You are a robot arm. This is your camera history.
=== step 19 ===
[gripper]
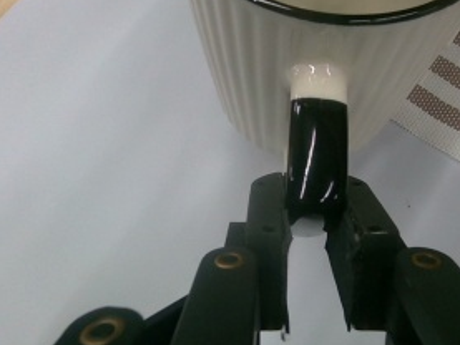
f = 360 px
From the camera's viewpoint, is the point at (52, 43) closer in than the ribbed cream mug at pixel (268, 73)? no
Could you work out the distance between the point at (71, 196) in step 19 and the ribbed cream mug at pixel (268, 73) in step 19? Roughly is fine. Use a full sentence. Measured point to point, the point at (71, 196) in step 19 and the ribbed cream mug at pixel (268, 73) in step 19 are 171 millimeters apart.
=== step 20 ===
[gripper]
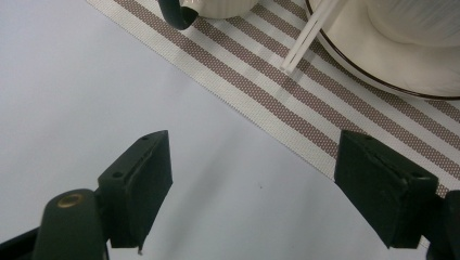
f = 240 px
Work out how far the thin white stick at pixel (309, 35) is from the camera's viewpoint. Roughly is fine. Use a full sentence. The distance between the lens and the thin white stick at pixel (309, 35) is 158 millimeters.
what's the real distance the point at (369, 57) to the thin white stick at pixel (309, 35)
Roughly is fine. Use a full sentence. A string stretched from the point at (369, 57) to the thin white stick at pixel (309, 35) would measure 69 millimeters.
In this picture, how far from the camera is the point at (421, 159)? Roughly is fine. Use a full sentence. From the look of it, the point at (421, 159) is 179 millimeters from the camera.
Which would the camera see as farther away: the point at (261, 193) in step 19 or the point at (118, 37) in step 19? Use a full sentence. Out of the point at (261, 193) in step 19 and the point at (118, 37) in step 19, the one further from the camera is the point at (118, 37) in step 19.
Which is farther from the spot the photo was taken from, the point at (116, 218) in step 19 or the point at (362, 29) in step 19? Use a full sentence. Between the point at (116, 218) in step 19 and the point at (362, 29) in step 19, the object deeper in the scene is the point at (116, 218) in step 19.
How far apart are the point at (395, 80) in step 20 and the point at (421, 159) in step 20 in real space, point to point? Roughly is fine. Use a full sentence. The distance separating the point at (395, 80) in step 20 and the point at (421, 159) in step 20 is roughly 64 millimeters.
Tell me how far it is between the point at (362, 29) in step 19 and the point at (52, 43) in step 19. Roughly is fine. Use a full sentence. A straight line from the point at (362, 29) in step 19 to the point at (52, 43) in step 19 would be 242 millimeters long.
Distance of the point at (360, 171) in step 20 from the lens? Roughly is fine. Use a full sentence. The distance from the camera to the point at (360, 171) in step 20 is 73 millimeters.
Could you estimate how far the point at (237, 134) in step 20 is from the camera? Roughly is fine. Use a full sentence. The point at (237, 134) in step 20 sits 172 millimeters from the camera.
